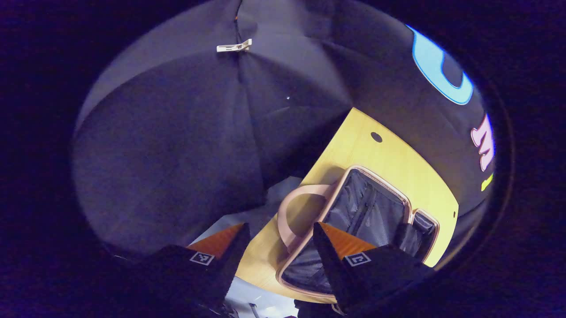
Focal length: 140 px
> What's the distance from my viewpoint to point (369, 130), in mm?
Roughly 456 millimetres.
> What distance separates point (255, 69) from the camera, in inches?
Roughly 13.3 inches.
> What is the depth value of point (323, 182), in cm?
Roughly 31.8 centimetres.
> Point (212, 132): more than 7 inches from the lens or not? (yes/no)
Yes.
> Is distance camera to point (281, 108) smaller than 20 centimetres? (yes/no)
No.
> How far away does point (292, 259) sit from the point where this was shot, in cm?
Roughly 16.6 centimetres.
